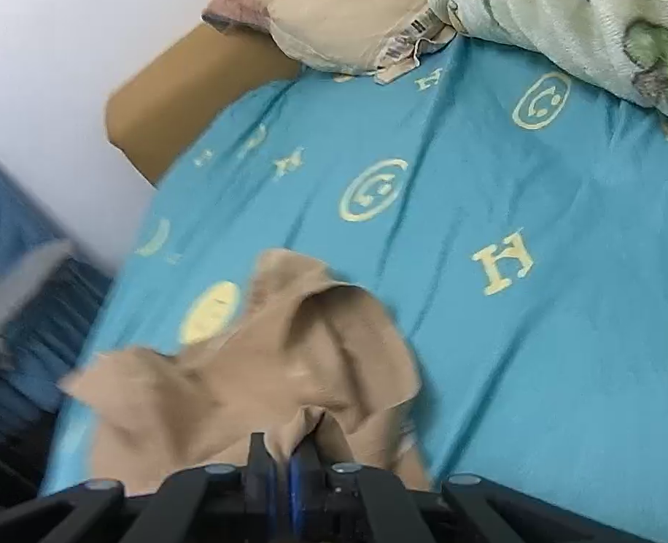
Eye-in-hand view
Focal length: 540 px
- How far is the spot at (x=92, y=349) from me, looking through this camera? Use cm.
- 60.1 centimetres
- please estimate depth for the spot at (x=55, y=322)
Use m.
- 1.034 metres
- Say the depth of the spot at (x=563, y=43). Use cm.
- 37.7 centimetres
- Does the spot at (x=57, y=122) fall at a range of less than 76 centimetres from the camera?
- no
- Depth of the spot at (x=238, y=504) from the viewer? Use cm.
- 9.2 centimetres
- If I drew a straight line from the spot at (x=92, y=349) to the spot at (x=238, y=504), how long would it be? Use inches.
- 22.8 inches
